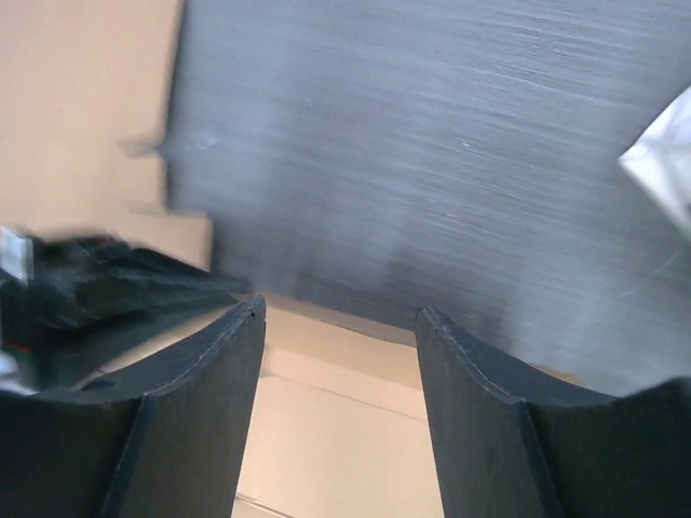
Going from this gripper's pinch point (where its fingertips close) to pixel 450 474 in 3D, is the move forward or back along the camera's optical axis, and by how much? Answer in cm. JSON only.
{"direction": "back", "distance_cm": 4.8}

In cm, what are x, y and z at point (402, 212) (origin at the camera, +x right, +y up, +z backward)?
(5.0, 4.2, -38.5)

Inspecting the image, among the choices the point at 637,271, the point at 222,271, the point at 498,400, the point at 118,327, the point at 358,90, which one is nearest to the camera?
the point at 498,400

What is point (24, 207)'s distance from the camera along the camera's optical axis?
46.7 cm

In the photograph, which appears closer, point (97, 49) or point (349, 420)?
point (349, 420)

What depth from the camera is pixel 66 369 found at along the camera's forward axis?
0.596ft

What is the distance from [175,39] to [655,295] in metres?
0.503

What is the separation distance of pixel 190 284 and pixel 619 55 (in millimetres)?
379

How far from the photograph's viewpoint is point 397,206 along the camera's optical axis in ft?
1.264

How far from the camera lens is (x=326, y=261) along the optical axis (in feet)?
1.310

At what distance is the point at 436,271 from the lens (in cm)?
37.9

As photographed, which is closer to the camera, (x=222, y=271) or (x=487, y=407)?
(x=487, y=407)

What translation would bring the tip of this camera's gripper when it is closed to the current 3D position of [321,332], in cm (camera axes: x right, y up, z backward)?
(-2.2, -5.2, -25.1)

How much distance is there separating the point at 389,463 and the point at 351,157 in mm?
286

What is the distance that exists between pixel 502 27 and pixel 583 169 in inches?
5.60

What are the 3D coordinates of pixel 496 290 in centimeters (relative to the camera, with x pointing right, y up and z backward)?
(13.0, -2.8, -36.8)

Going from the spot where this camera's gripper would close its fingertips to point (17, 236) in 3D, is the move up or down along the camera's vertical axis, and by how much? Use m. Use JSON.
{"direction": "up", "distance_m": 0.027}

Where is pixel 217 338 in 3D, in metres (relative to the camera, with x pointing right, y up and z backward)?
(-0.032, -0.020, -0.105)

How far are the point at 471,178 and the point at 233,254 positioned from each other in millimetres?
236

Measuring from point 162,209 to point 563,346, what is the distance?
0.400m

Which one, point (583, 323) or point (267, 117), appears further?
point (267, 117)

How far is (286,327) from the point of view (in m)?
0.408

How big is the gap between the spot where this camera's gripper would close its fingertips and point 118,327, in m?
0.122

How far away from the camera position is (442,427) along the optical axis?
0.360ft

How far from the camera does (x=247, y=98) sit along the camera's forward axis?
414 mm

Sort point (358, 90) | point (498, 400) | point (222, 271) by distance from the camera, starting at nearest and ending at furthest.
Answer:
point (498, 400)
point (358, 90)
point (222, 271)

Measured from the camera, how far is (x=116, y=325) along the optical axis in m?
0.202
